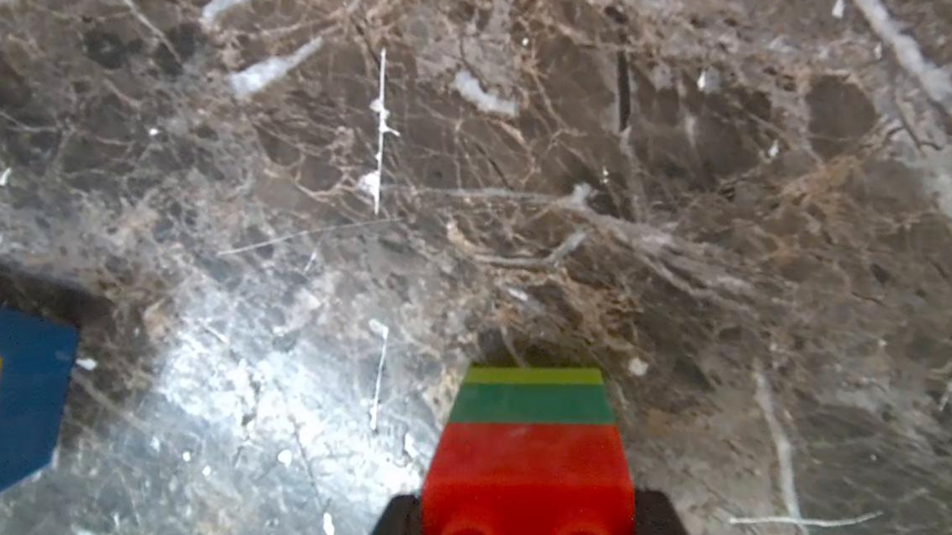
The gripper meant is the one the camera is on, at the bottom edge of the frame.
The distance separating the lime-green brick located at <533, 375> from the fingertips is 3.5 centimeters.
